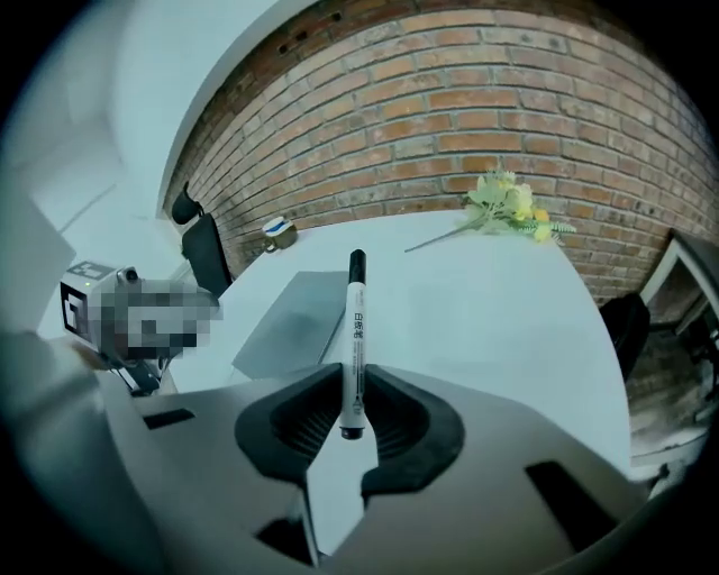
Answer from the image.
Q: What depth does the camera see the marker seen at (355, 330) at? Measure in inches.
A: That's 4.9 in.
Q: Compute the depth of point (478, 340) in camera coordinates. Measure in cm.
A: It's roughly 15.8 cm from the lens.
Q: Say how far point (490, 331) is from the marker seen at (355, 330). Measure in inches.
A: I'd say 6.1 in.
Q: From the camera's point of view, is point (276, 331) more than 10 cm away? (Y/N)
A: Y
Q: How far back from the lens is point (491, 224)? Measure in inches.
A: The depth is 9.8 in.
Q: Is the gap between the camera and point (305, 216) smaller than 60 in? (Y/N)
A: Y
